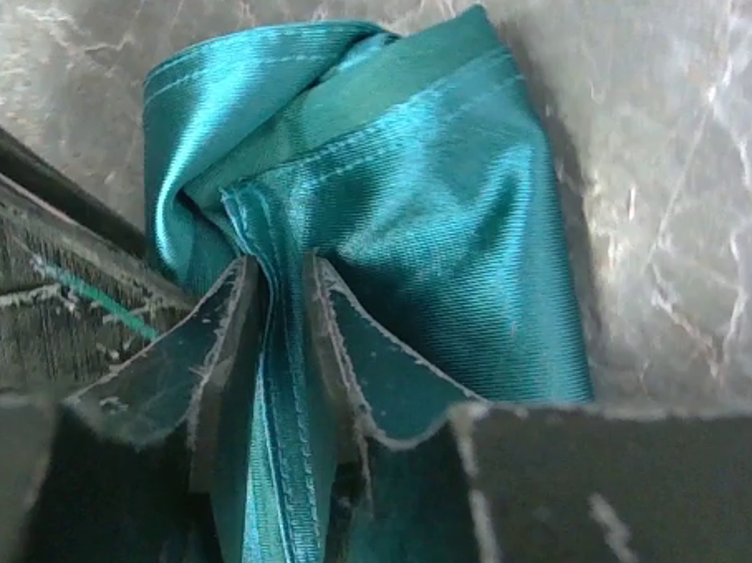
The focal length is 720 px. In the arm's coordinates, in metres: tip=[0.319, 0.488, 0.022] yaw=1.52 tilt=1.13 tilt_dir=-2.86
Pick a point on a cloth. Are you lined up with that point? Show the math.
Cloth: at (345, 141)
Going straight down, the gripper lands at: (278, 273)
Gap right in the picture ≈ 0.019 m
Gap up in the picture ≈ 0.025 m
Picture right, in the arm's axes = (cos(yaw), sin(yaw)) = (cos(1.52), sin(1.52)) = (0.051, 0.999)
Picture up, in the arm's axes = (-sin(yaw), cos(yaw)) = (-0.999, 0.051)
Move = gap right * picture right + gap up * picture up = 0.019 * (0.051, 0.999) + 0.025 * (-0.999, 0.051) = (-0.024, 0.020) m
Target = tip + move = (0.319, 0.488) + (-0.024, 0.020) = (0.295, 0.508) m
Length of the move = sqrt((-0.024)^2 + 0.020^2) = 0.031 m
Lined up (within 0.02 m)? 0.031 >= 0.02, so no
